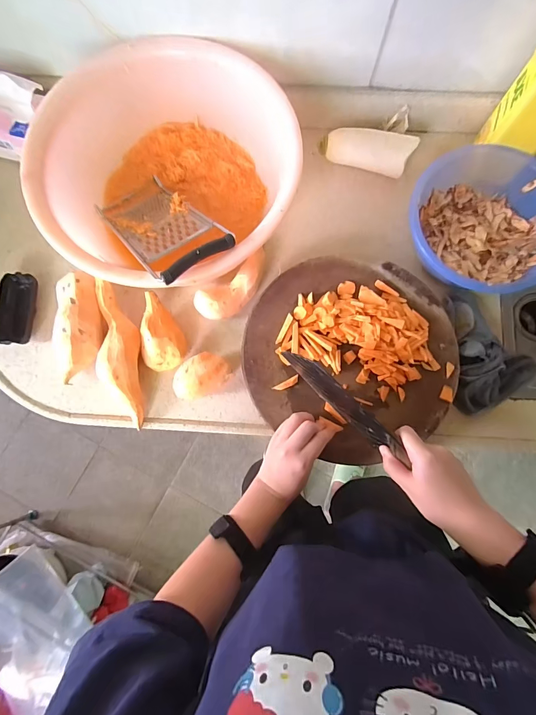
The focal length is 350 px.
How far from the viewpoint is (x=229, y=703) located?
0.20m

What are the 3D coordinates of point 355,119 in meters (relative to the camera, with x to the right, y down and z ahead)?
(0.144, -0.394, 0.584)

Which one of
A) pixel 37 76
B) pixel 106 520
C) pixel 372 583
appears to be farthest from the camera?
pixel 106 520

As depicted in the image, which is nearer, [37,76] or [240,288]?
[240,288]

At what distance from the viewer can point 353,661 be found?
0.686 ft

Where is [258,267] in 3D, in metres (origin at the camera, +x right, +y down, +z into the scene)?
(-0.014, -0.134, 0.526)

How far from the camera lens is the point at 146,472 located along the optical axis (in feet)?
4.19

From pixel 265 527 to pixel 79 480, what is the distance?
111.6 cm

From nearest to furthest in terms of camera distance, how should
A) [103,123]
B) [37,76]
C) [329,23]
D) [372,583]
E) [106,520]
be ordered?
[372,583] < [329,23] < [103,123] < [37,76] < [106,520]

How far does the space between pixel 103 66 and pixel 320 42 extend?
0.31 metres

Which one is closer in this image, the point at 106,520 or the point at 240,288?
the point at 240,288

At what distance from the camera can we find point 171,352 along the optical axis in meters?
0.51

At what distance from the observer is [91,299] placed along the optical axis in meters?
0.51

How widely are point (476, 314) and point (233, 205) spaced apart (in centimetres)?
42.1

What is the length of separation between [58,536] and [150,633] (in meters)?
1.13

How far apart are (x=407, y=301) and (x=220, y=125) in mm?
418

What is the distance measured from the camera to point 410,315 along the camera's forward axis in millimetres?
506

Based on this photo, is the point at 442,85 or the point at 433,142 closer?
the point at 442,85

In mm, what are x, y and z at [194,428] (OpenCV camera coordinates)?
(-108, 104, 521)

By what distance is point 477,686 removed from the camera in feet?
0.64

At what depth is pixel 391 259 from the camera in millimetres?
570

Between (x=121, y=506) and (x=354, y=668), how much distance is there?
1244mm

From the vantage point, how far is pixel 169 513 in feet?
4.16
